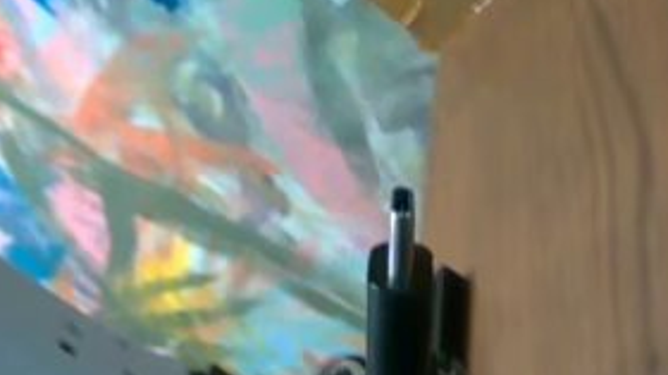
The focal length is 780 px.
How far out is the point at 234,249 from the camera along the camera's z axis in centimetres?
116.4

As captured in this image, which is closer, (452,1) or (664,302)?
(664,302)

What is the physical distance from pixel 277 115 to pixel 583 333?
0.609 m

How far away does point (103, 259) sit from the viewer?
124.9cm

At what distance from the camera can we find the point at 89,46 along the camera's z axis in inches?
37.26

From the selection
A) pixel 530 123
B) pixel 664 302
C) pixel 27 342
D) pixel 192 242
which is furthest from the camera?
pixel 192 242

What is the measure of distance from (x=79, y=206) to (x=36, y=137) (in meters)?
0.135

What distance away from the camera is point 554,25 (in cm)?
63.2

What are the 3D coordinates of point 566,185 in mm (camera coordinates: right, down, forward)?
(152, -2, 498)

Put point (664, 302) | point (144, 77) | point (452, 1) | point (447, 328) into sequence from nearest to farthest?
point (664, 302)
point (447, 328)
point (452, 1)
point (144, 77)

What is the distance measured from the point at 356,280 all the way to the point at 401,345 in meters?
1.077

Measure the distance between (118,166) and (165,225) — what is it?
124 millimetres

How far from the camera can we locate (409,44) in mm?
850

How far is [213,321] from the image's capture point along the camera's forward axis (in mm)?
1306

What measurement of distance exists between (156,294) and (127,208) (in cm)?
19.9

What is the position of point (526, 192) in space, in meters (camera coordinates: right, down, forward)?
(0.134, 0.003, 0.534)

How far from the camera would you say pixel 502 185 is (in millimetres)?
568

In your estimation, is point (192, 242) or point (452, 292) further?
point (192, 242)

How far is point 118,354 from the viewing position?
13.04 inches

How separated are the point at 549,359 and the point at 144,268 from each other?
36.14 inches

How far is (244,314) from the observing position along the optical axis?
4.184 feet

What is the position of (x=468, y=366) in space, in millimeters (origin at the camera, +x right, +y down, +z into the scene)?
(85, 111, 487)

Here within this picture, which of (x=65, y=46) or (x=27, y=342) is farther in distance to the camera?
(x=65, y=46)
